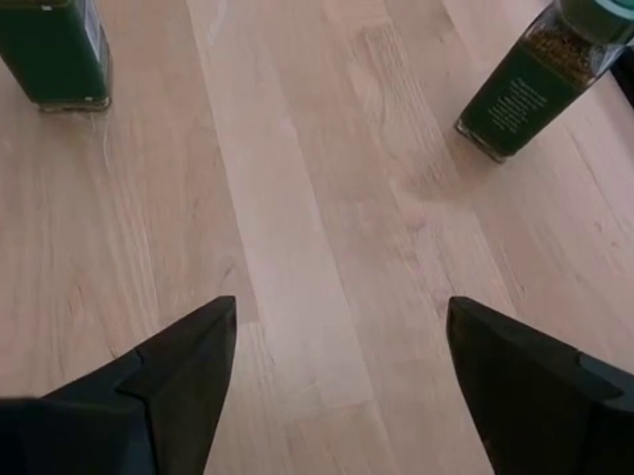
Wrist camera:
Of the right or left border of the picture, which does the green lid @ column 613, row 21 sit nearer to?
right
Where would the green-lidded spice jar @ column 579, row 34 land, top or bottom, once the image is given a quarter-turn clockwise?
bottom
With sorted(objs, key=lambda o: -o.x), would the green-lidded spice jar appear after or before a detection at the image's centre column?
before
To approach the green lid, should a gripper at the image's centre head right or left in the picture?
right
